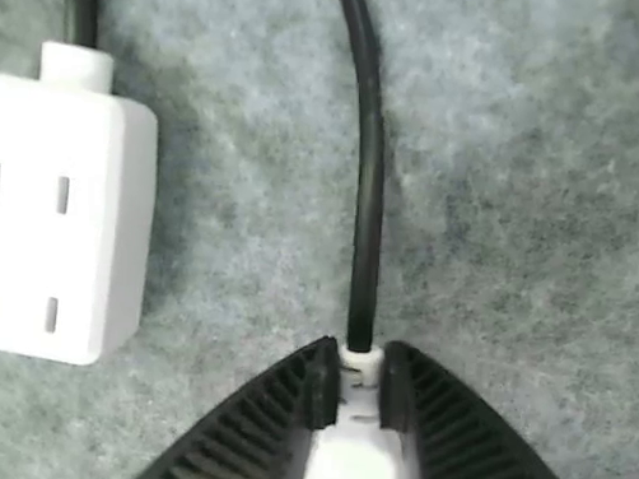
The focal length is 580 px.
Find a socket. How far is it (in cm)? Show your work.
Pixel: (49, 255)
Endpoints: (64, 82), (64, 362)
Apparent size = 362 - 82 = 280 px
Actual size: about 5.4 cm
Distance = focal length * actual size / apparent size = 580 * 5.4 / 280 = 11.2 cm
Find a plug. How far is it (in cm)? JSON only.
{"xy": [351, 465], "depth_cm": 13.1}
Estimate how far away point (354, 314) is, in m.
0.124
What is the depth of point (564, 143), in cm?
12.1
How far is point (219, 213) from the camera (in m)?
0.127
